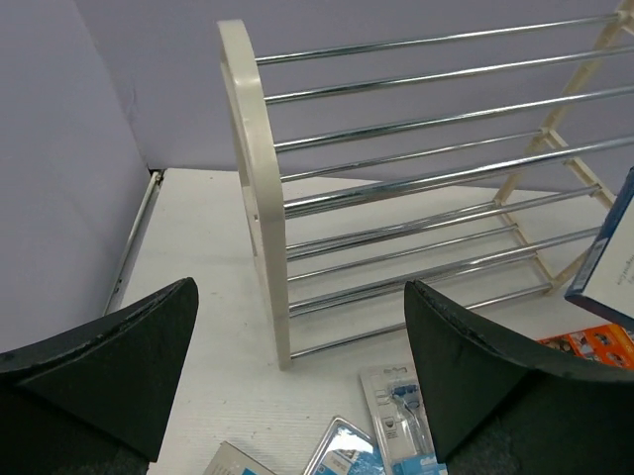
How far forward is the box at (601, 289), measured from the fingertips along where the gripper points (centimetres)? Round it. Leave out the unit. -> 5
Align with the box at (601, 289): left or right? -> right
